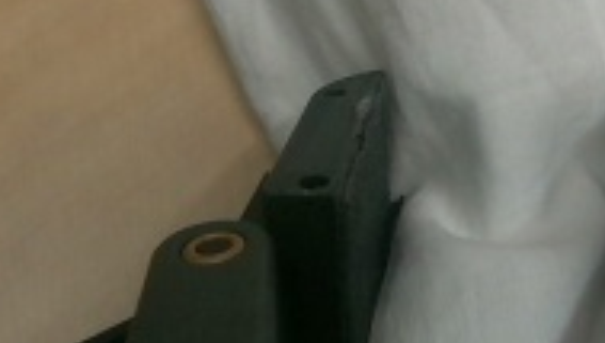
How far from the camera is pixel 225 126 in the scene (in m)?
0.118

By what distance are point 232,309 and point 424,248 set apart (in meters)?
0.031

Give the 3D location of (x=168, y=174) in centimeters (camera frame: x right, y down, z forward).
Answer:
(-2.1, 0.0, 11.8)

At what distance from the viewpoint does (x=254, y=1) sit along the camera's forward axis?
0.341ft

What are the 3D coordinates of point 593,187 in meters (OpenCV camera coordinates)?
(0.039, 0.002, 0.089)

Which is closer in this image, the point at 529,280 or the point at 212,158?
the point at 529,280

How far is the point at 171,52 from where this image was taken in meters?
0.124

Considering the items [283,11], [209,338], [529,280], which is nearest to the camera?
[209,338]

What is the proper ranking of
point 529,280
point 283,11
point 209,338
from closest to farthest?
1. point 209,338
2. point 529,280
3. point 283,11

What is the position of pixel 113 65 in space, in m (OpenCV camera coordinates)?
(-0.031, -0.018, 0.124)

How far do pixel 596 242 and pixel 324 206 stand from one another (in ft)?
0.128

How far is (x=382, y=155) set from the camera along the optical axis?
0.091 m

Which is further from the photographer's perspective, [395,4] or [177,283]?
[395,4]

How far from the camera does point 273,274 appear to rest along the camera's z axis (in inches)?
2.76

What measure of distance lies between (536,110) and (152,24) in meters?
0.069

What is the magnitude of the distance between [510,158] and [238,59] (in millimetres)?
42

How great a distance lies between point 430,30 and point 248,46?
27 mm

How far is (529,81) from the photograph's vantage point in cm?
9.1

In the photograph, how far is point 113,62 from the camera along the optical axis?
0.124 m

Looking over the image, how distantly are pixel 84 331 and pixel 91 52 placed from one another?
45 millimetres

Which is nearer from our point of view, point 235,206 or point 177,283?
point 177,283

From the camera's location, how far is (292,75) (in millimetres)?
101

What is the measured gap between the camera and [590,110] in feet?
0.298
